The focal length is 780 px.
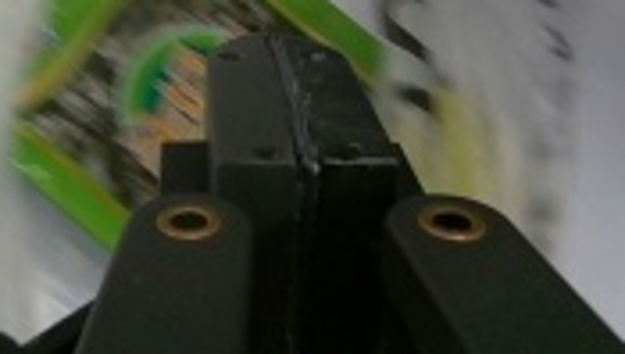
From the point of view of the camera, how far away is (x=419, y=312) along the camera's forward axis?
0.233 feet

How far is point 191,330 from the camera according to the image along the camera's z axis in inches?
2.45

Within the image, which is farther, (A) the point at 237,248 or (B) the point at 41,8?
(B) the point at 41,8

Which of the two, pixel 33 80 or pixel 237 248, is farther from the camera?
pixel 33 80

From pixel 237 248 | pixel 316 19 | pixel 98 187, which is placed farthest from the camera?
pixel 316 19

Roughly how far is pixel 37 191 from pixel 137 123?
3.4 centimetres

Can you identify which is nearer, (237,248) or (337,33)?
(237,248)

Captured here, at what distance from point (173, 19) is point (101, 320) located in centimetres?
16.4

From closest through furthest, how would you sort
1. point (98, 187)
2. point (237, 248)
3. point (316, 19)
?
point (237, 248)
point (98, 187)
point (316, 19)

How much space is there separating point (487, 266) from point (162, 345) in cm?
3.0

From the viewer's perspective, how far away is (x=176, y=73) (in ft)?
0.690

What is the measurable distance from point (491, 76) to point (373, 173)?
204 mm

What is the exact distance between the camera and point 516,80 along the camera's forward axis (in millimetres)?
281

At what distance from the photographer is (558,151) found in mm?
281

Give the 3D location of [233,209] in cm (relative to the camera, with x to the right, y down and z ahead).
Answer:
(-0.8, 0.3, 7.8)

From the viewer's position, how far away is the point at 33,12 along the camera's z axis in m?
0.222

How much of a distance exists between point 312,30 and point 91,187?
8.2 centimetres

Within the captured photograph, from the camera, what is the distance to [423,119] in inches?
10.27

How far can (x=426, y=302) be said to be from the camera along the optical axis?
69mm

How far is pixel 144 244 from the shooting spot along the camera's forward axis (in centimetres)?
7.2

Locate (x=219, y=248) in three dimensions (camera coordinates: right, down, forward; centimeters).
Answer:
(-0.9, 0.7, 7.2)

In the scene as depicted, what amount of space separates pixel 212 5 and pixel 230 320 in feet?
0.561

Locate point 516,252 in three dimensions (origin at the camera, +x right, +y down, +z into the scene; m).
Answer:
(0.018, 0.007, 0.075)
